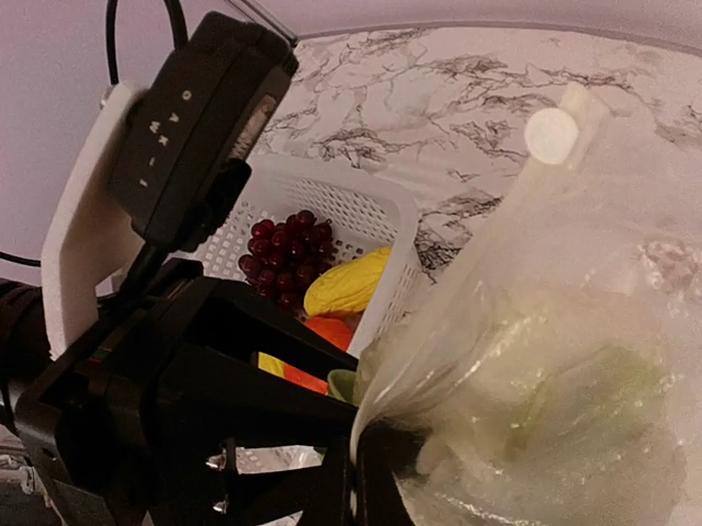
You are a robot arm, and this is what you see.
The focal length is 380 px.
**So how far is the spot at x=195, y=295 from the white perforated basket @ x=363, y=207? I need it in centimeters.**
22.9 cm

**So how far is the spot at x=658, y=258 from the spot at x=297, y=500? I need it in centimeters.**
29.7 cm

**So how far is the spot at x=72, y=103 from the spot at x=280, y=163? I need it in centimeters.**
43.3 cm

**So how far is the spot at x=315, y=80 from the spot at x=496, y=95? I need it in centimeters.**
31.4 cm

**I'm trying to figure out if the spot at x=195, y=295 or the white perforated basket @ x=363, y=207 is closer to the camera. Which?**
The spot at x=195, y=295

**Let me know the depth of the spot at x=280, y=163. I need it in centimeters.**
36.9 cm

